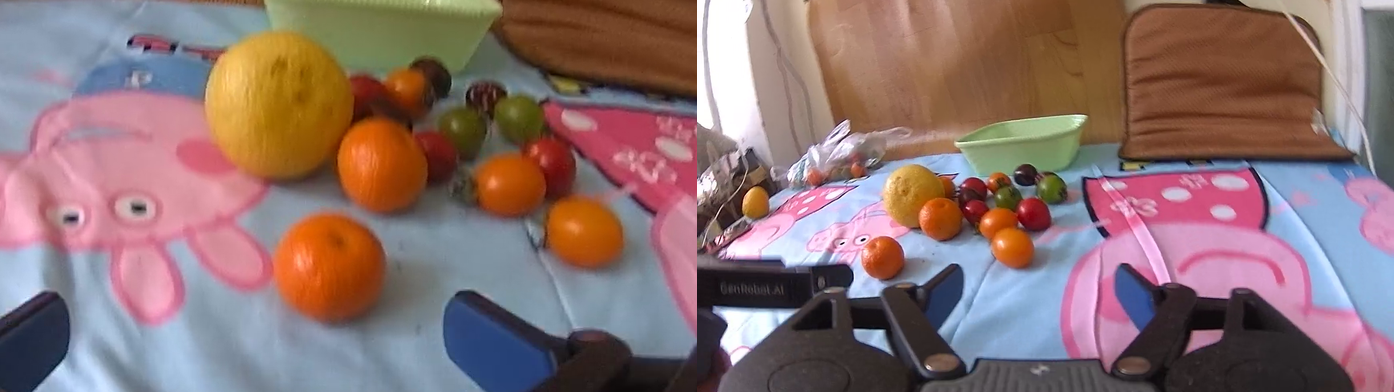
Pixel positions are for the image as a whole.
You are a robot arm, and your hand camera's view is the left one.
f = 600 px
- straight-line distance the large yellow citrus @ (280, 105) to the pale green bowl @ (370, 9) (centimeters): 15
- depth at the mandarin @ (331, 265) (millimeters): 191
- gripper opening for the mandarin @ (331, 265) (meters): 0.04
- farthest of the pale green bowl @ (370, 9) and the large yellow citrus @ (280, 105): pale green bowl
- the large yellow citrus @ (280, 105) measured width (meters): 0.06
